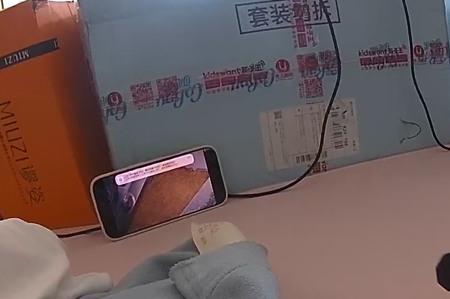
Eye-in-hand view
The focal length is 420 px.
[request] Of the two upright gridlines in a rule-of-thirds overlay, which one, left or right, is closer to the phone?
[a] right [b] left
[reply] [b]
[request] Would a gripper entering from the right border of the photo reach the white garment near (17,276) sooner than one entering from the left border?
[a] yes [b] no
[reply] [b]
